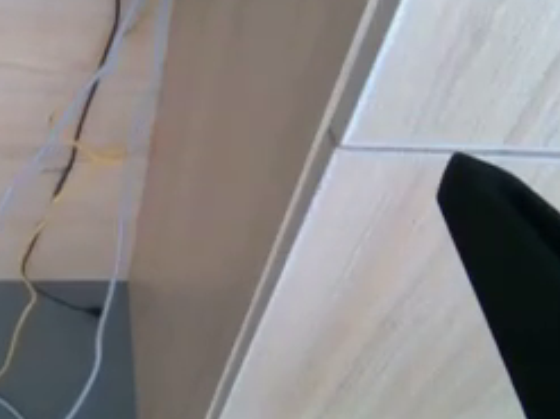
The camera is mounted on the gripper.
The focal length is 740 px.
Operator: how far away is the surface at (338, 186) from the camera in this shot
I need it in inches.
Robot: 17.6 inches
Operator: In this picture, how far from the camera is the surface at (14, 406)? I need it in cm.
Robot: 117.6 centimeters
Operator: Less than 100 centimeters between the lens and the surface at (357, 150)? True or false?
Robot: true
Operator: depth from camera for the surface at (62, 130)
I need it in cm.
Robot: 107.2 centimeters
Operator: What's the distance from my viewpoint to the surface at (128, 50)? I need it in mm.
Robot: 981 millimeters
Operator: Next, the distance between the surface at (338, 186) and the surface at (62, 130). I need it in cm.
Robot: 72.0 centimeters
